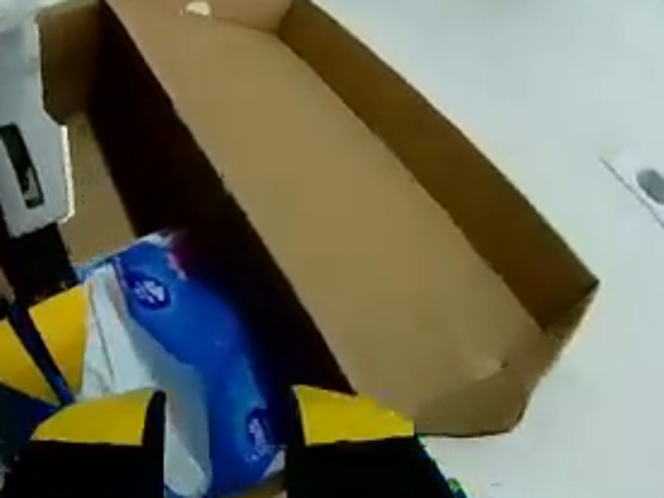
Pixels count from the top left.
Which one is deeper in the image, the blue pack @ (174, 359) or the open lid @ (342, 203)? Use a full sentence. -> Of the open lid @ (342, 203) and the blue pack @ (174, 359), the more remote from the camera is the open lid.
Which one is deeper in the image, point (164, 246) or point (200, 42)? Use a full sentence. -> Of point (200, 42) and point (164, 246), the more remote from the camera is point (200, 42).
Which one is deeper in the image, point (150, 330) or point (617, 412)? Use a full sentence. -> Of point (617, 412) and point (150, 330), the more remote from the camera is point (617, 412).
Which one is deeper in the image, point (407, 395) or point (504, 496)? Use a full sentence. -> Of point (504, 496) and point (407, 395), the more remote from the camera is point (504, 496).
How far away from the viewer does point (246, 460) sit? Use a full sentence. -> In this image, the depth of point (246, 460) is roughly 163 mm.
